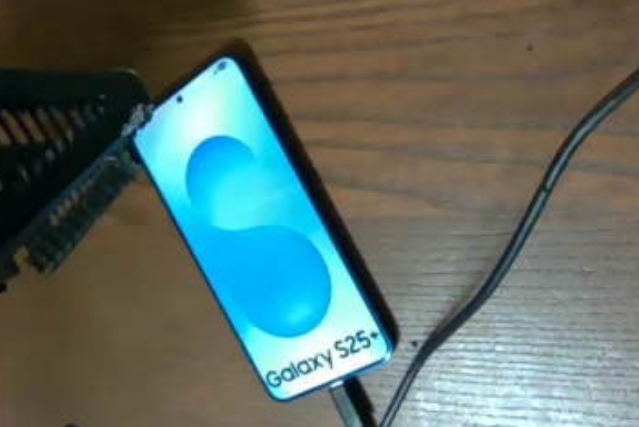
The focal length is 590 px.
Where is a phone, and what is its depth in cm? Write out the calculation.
Location: (220, 149)
Opposite edges: (184, 81), (341, 378)
Apparent span = √((341 − 184)² + (378 − 81)²) = 336 px
True span ≈ 15.6 cm
Distance = focal length × true span / apparent span = 590 × 15.6 / 336 = 27.4 cm
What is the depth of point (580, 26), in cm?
21.7
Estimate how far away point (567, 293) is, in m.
0.241
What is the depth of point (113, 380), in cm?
35.2
